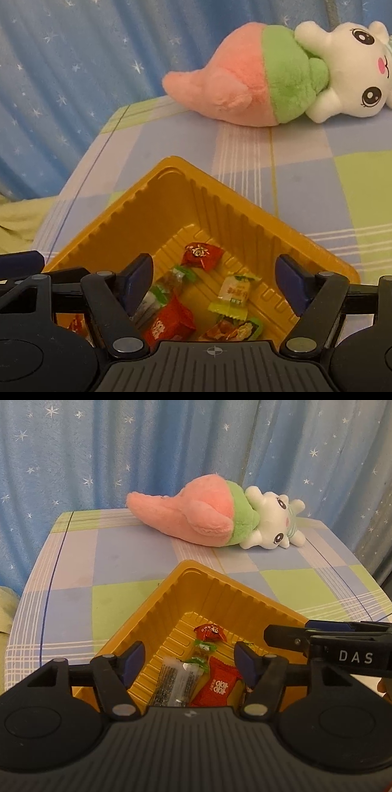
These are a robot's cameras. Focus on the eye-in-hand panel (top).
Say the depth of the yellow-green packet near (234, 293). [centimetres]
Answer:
22.7 centimetres.
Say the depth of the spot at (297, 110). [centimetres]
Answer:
31.6 centimetres.
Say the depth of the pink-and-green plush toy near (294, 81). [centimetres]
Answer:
29.6 centimetres.
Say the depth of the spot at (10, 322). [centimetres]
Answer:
5.9 centimetres.
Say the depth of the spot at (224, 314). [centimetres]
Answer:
21.9 centimetres.
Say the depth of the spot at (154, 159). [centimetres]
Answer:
42.7 centimetres.
